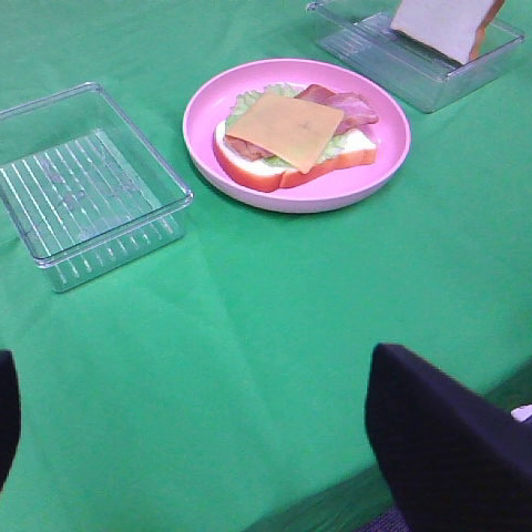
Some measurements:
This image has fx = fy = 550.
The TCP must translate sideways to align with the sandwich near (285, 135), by 0.09 metres right.
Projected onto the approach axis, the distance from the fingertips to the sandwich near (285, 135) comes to 0.40 metres.
